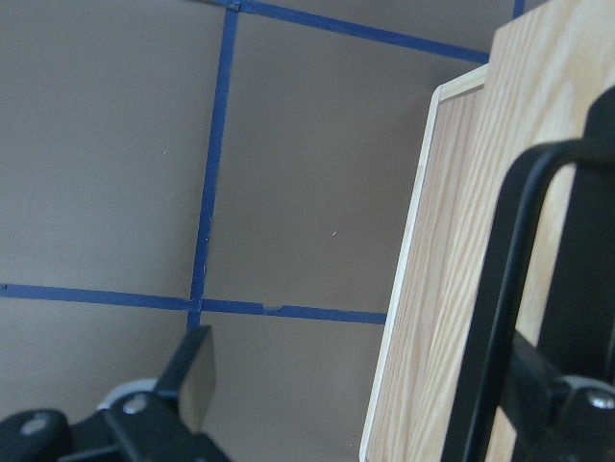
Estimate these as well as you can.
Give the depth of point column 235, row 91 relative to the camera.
The depth is 34.9 cm.
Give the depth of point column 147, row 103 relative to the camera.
The depth is 33.9 cm.
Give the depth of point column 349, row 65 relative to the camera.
The depth is 36.3 cm.
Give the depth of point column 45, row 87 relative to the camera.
The depth is 32.5 cm.
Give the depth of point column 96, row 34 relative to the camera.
The depth is 32.7 cm.
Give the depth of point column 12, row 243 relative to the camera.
The depth is 33.2 cm.
